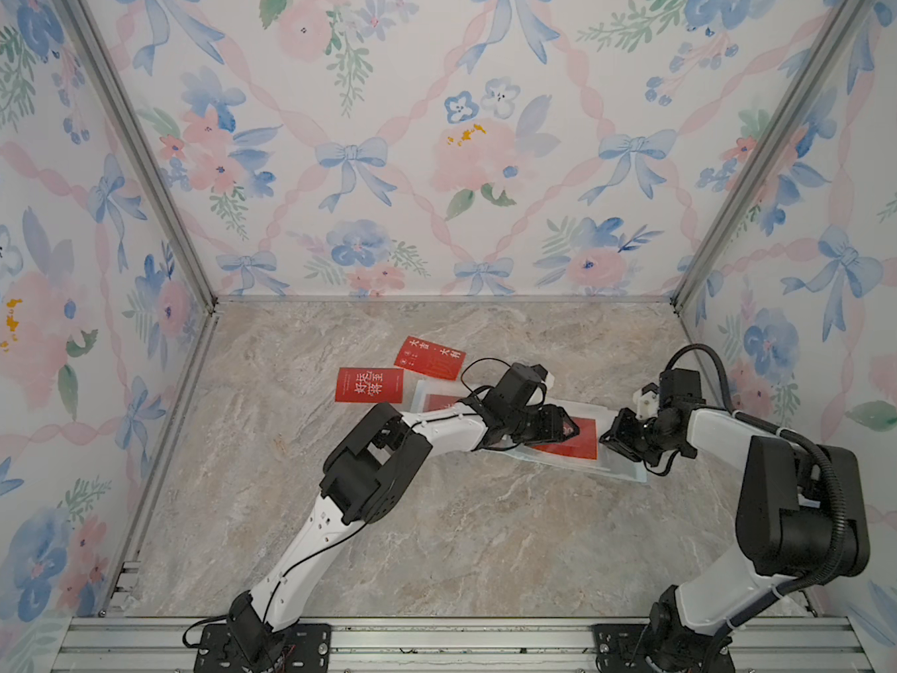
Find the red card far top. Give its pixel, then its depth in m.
(415, 354), 1.115 m
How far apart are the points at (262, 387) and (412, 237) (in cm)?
47.2
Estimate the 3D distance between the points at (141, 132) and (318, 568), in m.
0.838
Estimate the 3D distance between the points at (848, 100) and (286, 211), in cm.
102.0
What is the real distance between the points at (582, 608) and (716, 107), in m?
0.912
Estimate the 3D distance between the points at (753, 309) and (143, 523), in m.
1.260
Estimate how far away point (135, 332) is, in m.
0.964
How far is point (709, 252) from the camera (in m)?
1.119
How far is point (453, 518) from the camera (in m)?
0.889
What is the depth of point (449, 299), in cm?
125.1
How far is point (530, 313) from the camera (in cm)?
120.9
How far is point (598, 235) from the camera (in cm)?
112.9
